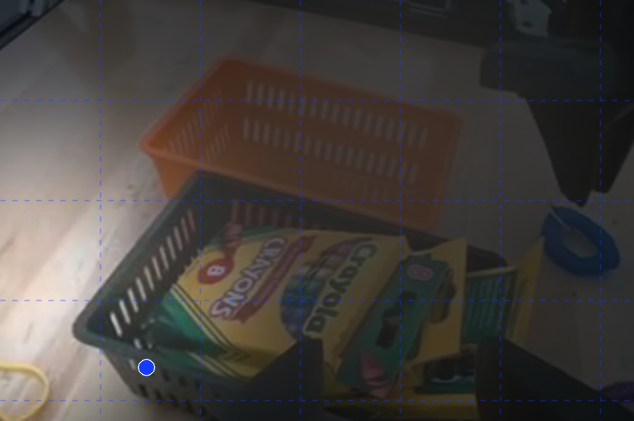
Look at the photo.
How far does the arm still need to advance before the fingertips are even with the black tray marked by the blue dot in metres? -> 0.112
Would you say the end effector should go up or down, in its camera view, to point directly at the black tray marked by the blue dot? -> down
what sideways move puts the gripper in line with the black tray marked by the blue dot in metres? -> left 0.084
